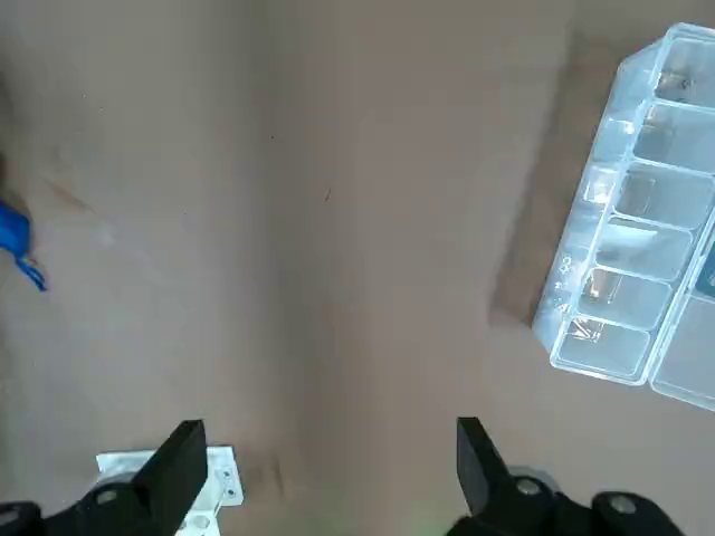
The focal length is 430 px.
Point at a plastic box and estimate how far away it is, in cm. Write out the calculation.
Location: (627, 309)
Edge pixels: (623, 61), (623, 382)
Size in pixels = 382 - 61 = 321 px
Actual size ≈ 35.6 cm
Distance from the camera = focal length · actual size / size in pixels = 430 · 35.6 / 321 = 47.7 cm
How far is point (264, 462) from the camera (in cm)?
65.5
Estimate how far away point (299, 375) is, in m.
0.615
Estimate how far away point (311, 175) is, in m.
0.545
